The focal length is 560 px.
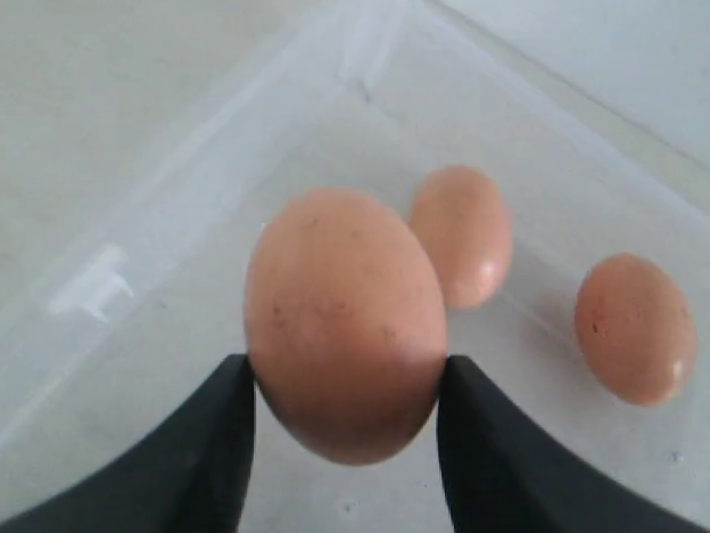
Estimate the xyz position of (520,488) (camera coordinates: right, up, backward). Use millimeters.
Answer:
(22, -29, -76)

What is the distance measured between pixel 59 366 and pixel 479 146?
0.213 metres

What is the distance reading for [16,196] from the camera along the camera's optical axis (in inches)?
8.47

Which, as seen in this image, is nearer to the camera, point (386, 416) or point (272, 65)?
point (386, 416)

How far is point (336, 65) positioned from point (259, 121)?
0.055m

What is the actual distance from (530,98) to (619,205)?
7.6cm

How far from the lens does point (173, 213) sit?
229mm

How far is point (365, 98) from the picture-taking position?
0.280 metres

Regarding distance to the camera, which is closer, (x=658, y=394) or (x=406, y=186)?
(x=658, y=394)

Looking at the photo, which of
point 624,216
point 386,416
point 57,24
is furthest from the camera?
point 624,216

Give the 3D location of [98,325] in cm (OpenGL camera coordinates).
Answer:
(-9.3, -2.1, -20.5)

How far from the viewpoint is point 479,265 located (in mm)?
205

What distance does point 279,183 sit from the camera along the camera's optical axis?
0.248 metres

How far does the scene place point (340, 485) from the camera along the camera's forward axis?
102 mm

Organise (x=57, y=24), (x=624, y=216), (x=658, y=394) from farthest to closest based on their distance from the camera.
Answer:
(x=624, y=216)
(x=57, y=24)
(x=658, y=394)

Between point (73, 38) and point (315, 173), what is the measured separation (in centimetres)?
12.4

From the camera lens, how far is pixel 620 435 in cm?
23.9

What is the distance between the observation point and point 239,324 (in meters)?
0.219

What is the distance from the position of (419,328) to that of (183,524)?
0.173 feet

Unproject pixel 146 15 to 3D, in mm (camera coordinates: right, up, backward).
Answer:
(-100, 120, -265)

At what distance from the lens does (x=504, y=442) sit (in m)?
0.086

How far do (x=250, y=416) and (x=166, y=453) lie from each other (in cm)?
3.3

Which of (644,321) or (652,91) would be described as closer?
(644,321)
